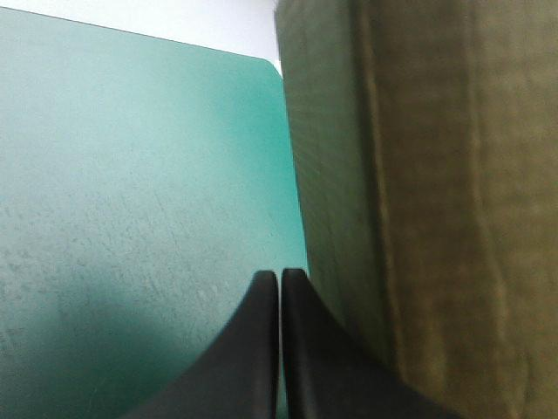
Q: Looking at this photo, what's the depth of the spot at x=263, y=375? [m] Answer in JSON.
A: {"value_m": 0.070}
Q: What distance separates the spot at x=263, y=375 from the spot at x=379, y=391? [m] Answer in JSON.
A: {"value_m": 0.018}
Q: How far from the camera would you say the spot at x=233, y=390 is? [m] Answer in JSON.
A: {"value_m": 0.065}
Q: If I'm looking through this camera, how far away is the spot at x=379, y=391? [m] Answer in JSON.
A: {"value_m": 0.064}
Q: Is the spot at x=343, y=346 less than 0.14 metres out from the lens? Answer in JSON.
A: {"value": true}
